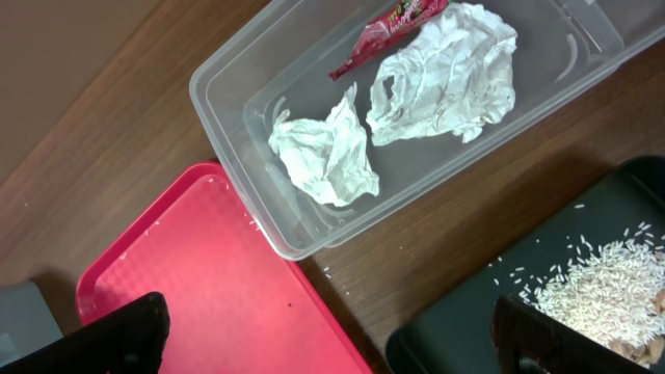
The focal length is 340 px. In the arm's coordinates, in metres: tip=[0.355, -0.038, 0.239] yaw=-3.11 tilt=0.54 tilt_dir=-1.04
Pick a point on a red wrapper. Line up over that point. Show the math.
Red wrapper: pixel (389, 27)
Where the gripper would land: (401, 231)
Gap right in the picture ~ -0.008 m
Gap up in the picture ~ 0.192 m
Picture right, in the arm's axes = (cos(yaw), sin(yaw)) = (cos(-3.11), sin(-3.11)) = (-1.000, -0.032)
Picture up, in the arm's axes = (-sin(yaw), cos(yaw)) = (0.032, -1.000)
Move = gap right * picture right + gap up * picture up = -0.008 * (-1.000, -0.032) + 0.192 * (0.032, -1.000) = (0.014, -0.192) m
New position = tip + move = (0.355, -0.038) + (0.014, -0.192) = (0.369, -0.230) m
Length of the move = sqrt(0.014**2 + (-0.192)**2) = 0.193 m
Already lined up (within 0.02 m)? 0.193 >= 0.02, so no
